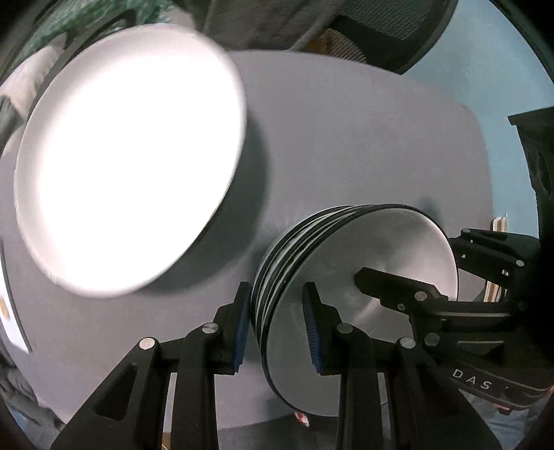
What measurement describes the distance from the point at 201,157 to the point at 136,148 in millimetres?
48

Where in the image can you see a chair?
(391, 31)

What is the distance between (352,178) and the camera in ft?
0.555

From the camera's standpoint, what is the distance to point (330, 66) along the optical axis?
15.4 centimetres

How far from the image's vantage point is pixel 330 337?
0.075 meters

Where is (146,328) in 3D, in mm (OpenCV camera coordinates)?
(-107, 77, 136)

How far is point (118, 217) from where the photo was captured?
10.9 cm

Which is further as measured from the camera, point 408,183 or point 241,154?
point 408,183

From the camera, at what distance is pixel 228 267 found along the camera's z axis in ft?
0.490

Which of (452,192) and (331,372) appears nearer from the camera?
(331,372)

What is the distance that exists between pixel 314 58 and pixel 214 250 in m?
0.194

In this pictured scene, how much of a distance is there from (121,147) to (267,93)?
11.6 cm

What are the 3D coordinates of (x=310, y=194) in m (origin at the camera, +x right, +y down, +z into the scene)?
(0.024, -0.029, 0.160)

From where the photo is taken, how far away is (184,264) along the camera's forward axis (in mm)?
141

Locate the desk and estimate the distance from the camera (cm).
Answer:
(346, 146), 16.5 cm

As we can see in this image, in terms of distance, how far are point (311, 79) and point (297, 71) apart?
0.047 ft

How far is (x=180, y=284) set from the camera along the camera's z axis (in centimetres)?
14.1

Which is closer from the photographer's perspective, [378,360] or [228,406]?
[378,360]

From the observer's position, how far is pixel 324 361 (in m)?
0.065
